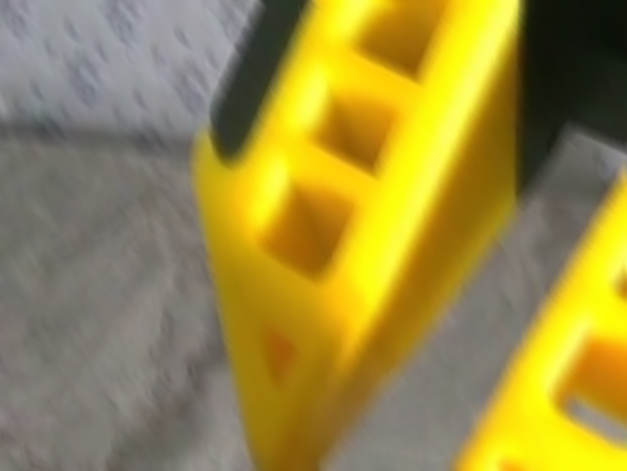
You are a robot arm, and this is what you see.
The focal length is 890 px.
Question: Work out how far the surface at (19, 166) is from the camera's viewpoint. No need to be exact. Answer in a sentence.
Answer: From the look of it, the surface at (19, 166) is 0.81 m from the camera.

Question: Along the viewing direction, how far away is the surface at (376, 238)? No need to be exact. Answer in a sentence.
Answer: From the look of it, the surface at (376, 238) is 0.09 m from the camera.

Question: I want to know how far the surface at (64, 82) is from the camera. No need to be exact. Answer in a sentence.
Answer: The distance from the camera to the surface at (64, 82) is 0.91 m.

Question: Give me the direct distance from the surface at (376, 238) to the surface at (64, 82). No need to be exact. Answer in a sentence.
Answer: The real-world distance between the surface at (376, 238) and the surface at (64, 82) is approximately 0.86 m.

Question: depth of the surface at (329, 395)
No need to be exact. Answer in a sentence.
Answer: The depth of the surface at (329, 395) is 0.10 m.

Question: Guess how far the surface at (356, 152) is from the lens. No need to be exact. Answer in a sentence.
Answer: In this image, the depth of the surface at (356, 152) is roughly 0.10 m.

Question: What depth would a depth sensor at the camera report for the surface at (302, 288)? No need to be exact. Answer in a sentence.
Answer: The distance from the camera to the surface at (302, 288) is 0.10 m.

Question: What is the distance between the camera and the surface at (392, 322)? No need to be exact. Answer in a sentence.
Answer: The surface at (392, 322) lies at roughly 0.11 m from the camera.

